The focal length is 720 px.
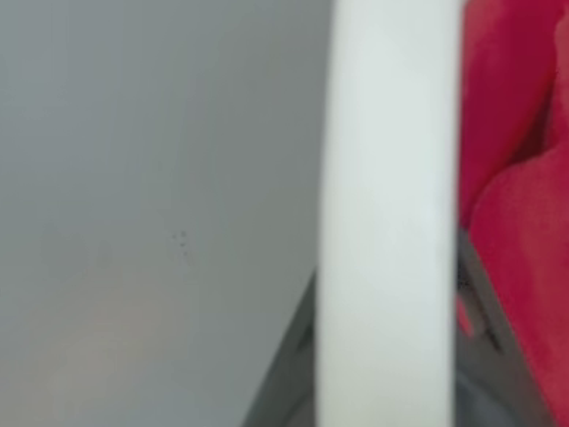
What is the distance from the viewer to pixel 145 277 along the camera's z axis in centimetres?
22.1

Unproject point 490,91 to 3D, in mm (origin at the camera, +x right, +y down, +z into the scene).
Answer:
(39, -23, 132)

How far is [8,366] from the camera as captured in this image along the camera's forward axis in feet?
0.722

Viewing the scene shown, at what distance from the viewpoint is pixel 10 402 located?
21.9 cm

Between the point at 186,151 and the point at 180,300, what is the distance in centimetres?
4.5

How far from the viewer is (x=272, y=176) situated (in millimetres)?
222

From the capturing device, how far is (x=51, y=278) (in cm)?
22.1

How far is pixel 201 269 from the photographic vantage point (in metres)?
0.221

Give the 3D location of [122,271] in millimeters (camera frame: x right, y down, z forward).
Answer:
(-48, 17, 221)

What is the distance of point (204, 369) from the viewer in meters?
0.219

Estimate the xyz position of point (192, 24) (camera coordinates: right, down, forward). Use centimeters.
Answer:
(-2.8, -5.8, 22.4)

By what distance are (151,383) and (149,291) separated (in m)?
0.027

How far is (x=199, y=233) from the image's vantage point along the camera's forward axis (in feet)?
0.727

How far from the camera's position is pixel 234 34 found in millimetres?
224
